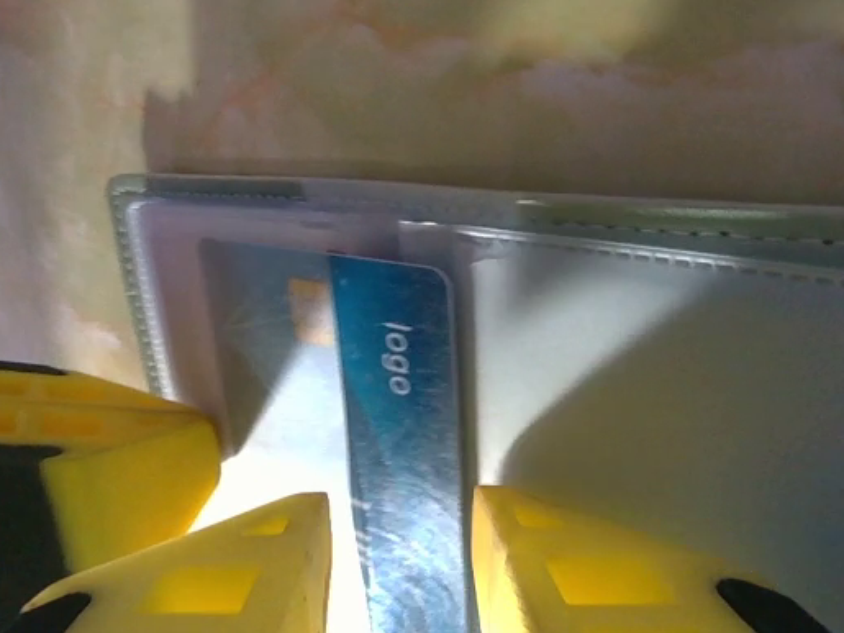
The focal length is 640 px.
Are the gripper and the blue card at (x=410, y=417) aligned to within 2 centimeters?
Yes.
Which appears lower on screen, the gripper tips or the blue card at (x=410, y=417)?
The gripper tips.
